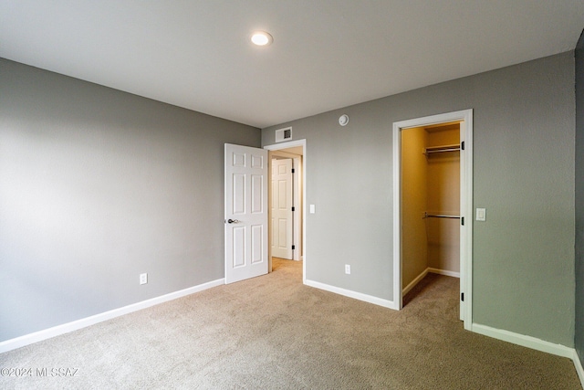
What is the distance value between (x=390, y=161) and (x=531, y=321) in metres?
1.90

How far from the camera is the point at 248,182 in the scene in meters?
4.07

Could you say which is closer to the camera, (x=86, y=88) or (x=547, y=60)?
(x=547, y=60)

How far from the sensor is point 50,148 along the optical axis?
239cm

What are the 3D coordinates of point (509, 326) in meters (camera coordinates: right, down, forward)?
(1.93, 1.17, 2.27)

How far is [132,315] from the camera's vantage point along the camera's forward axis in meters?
2.82

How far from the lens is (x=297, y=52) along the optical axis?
207cm

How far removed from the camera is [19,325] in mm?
2225

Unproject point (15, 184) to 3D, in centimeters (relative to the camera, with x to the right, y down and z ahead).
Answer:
(-240, -9, 221)

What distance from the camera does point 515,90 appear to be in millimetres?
2229

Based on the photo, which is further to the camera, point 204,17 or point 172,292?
point 172,292

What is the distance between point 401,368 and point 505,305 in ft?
3.88

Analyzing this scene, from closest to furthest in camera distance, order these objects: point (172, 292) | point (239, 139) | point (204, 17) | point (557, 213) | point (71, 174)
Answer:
1. point (204, 17)
2. point (557, 213)
3. point (71, 174)
4. point (172, 292)
5. point (239, 139)

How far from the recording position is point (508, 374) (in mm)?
1846

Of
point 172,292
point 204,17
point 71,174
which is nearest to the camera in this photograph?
point 204,17

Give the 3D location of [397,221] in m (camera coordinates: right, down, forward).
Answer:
(1.21, 0.30, 2.92)

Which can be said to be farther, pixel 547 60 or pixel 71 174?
pixel 71 174

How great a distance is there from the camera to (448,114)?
2.57 m

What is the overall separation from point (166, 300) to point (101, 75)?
2589 mm

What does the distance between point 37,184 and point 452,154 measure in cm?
532

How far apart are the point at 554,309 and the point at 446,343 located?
2.87 feet

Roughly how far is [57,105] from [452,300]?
188 inches

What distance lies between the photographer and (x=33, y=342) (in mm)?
2273
